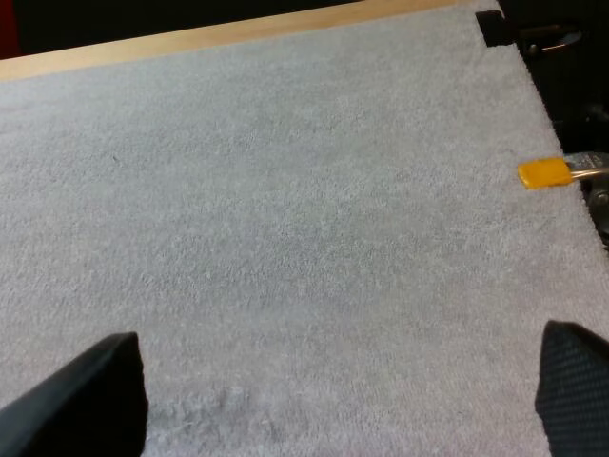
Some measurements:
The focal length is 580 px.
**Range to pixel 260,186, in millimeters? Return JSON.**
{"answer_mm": 489}

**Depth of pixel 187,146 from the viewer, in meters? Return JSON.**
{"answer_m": 0.532}

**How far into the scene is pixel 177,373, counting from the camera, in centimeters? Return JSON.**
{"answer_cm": 38.6}

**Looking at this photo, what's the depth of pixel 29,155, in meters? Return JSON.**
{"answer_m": 0.564}

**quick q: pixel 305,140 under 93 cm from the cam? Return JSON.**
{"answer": true}

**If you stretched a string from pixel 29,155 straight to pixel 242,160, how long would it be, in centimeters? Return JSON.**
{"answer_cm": 21.9}

